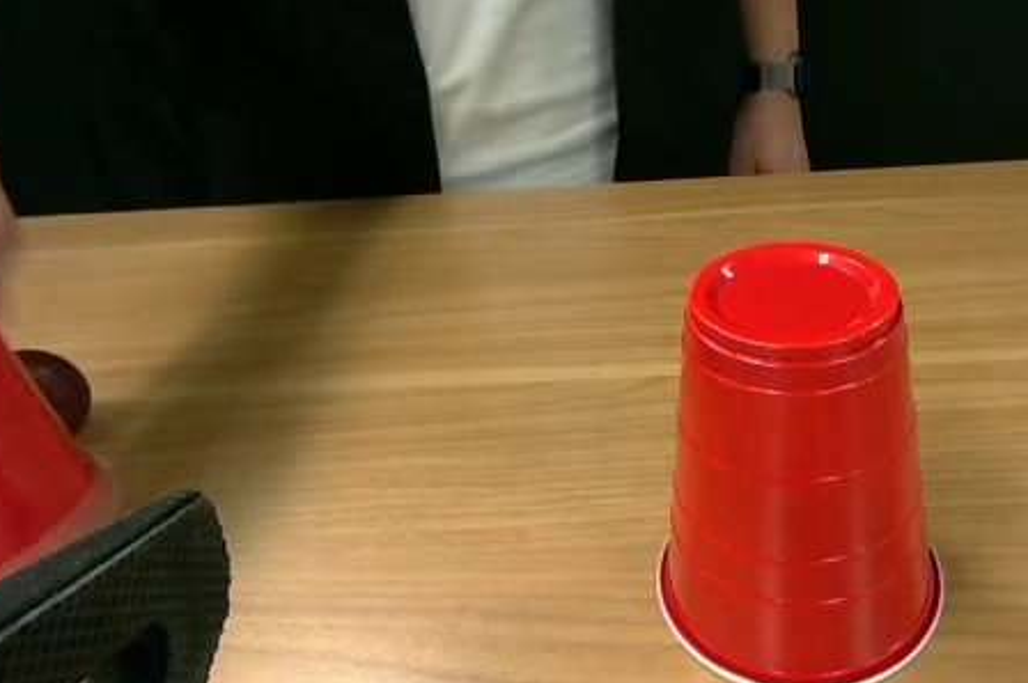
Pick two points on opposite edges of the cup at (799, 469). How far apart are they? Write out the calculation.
Physical size ≈ 7.4 cm
Endpoints: (674, 488), (917, 452)
Apparent size = √((917 - 674)² + (488 - 452)²) = 246 px
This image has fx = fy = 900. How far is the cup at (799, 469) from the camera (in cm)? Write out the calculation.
Distance = focal length · physical size / apparent size = 900 · 7.4 / 246 = 27.1 cm
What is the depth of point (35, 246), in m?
0.64
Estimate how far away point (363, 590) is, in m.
0.32
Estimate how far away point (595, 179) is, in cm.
68.5
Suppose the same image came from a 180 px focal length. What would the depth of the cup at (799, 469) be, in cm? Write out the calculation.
Distance = focal length · physical size / apparent size = 180 · 7.4 / 246 = 5.4 cm
